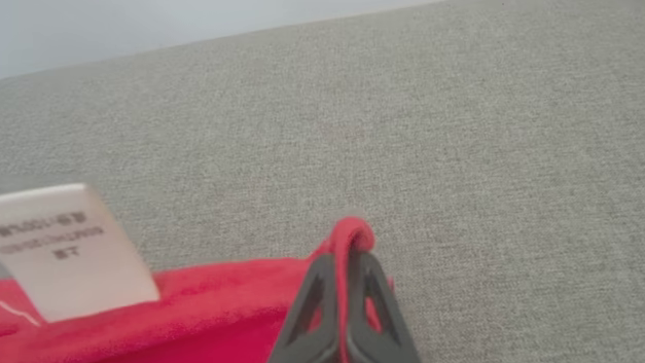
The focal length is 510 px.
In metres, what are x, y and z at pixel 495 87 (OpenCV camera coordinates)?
(0.085, -0.046, 0.247)

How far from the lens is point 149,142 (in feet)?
0.861

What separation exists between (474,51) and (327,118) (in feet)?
0.311

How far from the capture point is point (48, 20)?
53.3 centimetres

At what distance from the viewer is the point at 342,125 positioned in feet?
0.797

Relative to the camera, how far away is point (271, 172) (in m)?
0.225

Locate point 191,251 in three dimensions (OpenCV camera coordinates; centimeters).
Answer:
(-5.0, 2.7, 19.5)

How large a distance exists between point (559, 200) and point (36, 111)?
0.975ft

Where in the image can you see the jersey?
(13, 360)

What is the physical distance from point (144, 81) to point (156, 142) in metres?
0.083

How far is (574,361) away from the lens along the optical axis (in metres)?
0.135

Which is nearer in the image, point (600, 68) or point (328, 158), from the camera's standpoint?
point (328, 158)

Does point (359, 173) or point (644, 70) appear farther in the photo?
point (644, 70)

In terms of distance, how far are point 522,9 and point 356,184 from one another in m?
0.188

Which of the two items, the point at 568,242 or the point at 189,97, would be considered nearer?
the point at 568,242

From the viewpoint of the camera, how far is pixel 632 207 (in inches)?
6.85

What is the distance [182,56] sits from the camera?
0.355m

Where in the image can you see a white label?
[59, 252]

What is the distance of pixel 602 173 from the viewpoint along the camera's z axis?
189 mm
